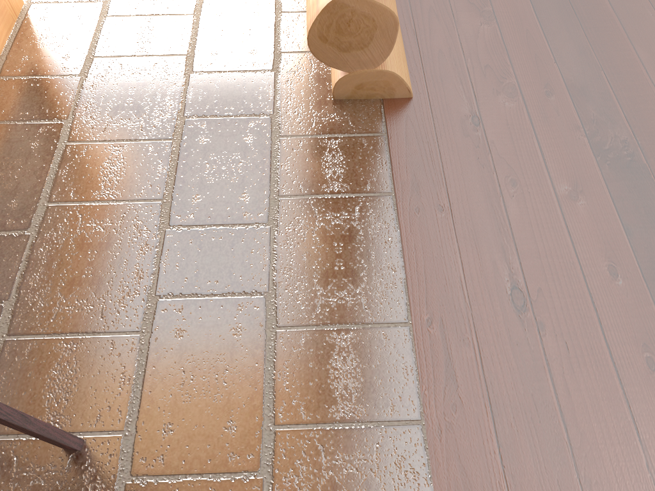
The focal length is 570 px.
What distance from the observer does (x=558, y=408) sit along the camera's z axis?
5.22 feet

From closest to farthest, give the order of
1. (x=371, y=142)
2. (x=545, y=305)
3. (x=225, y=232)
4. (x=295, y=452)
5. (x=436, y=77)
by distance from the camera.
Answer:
(x=295, y=452), (x=545, y=305), (x=225, y=232), (x=371, y=142), (x=436, y=77)

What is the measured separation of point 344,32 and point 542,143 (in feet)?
2.82

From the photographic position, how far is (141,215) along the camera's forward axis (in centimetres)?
198

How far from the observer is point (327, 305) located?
1.78 meters

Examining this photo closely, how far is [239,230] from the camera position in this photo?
194 cm

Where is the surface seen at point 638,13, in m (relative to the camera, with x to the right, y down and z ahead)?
(1.45, -1.09, 2.65)

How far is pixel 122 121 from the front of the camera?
7.38ft

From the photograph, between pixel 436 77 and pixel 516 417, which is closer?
pixel 516 417

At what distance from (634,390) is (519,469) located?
0.43 metres

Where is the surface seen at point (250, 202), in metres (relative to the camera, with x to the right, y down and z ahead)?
(-0.27, -0.15, 2.01)

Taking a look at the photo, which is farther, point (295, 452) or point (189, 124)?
point (189, 124)

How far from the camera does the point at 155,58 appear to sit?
2.47 meters

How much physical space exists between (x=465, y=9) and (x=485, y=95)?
0.60 meters

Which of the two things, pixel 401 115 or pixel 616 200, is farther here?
pixel 401 115

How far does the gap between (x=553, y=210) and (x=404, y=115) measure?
2.24ft

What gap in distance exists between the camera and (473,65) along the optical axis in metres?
2.44

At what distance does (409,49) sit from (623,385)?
5.30ft

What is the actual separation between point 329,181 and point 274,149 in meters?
0.27

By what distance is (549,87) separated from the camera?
2.35 metres

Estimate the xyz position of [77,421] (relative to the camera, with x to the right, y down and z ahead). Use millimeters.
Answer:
(-693, 489, 1573)

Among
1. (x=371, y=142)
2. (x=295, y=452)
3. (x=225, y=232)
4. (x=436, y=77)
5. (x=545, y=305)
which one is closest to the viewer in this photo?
(x=295, y=452)

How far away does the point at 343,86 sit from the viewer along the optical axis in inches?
89.1
